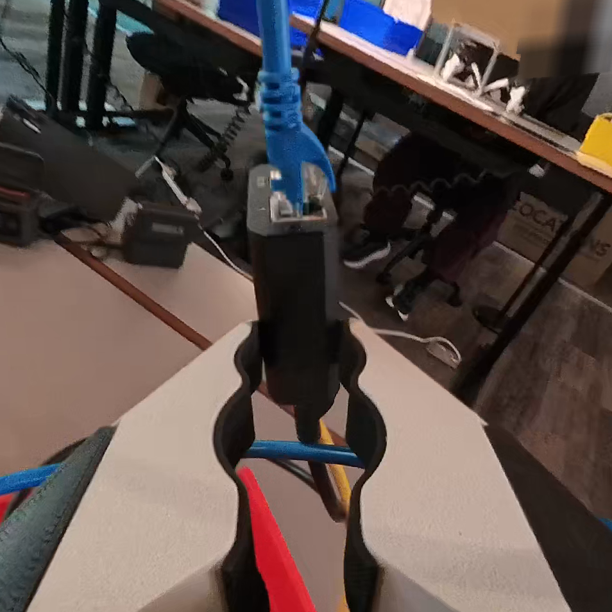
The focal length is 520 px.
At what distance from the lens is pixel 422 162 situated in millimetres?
1868

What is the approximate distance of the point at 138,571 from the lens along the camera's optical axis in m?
0.07

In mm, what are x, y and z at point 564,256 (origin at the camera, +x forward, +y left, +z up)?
(1833, -897, 160)

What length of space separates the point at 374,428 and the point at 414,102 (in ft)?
5.83

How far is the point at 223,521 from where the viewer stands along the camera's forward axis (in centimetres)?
7.3

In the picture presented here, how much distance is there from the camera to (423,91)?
1.59 metres

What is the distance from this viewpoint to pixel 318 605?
369 mm

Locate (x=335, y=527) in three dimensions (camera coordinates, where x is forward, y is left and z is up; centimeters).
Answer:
(43.5, -2.7, -19.7)

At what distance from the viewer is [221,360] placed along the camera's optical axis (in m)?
0.11

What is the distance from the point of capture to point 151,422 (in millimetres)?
94

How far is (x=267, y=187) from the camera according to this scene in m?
0.13

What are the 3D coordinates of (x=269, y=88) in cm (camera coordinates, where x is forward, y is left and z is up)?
(11.1, 0.7, 4.3)

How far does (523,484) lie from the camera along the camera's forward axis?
0.261ft
